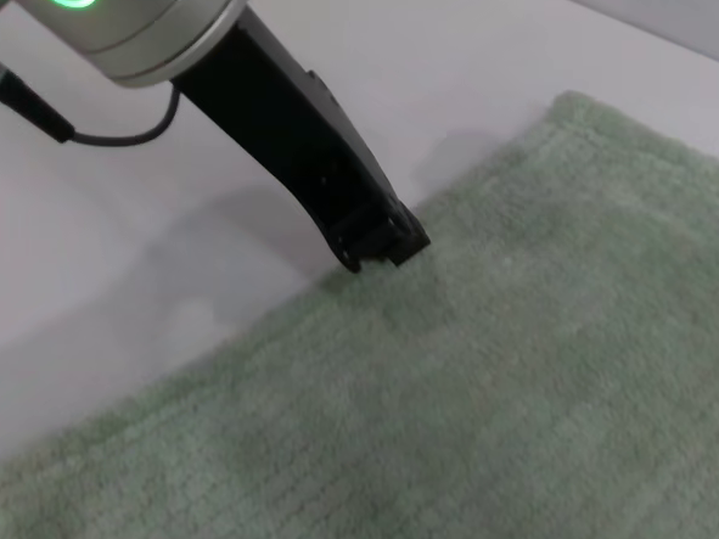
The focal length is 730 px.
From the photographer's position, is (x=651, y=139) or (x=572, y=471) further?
(x=651, y=139)

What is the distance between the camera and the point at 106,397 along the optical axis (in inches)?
11.63

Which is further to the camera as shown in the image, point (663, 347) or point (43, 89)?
point (43, 89)

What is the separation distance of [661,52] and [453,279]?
235 millimetres

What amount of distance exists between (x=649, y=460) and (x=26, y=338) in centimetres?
25.5

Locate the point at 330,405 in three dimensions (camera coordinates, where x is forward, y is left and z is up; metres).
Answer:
(0.288, 0.011, -0.053)

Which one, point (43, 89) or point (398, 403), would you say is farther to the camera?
point (43, 89)

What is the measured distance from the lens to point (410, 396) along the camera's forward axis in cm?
29.0

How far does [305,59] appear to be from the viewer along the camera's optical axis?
462mm

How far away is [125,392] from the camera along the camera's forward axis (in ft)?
0.97

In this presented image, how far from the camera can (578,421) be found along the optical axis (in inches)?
11.01

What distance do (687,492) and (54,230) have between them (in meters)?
0.30

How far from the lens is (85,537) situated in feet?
0.84

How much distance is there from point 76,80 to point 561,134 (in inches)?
11.22

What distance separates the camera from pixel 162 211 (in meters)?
0.37

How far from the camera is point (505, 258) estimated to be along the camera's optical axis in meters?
0.34

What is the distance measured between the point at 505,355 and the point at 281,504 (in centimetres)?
10.7

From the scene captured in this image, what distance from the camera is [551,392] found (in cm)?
28.9

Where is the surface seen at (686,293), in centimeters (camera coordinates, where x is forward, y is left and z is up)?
(32.0, -14.2, -1.1)

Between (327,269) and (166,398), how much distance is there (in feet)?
0.30

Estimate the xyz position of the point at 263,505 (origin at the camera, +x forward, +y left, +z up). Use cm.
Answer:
(26.2, 3.4, -8.3)
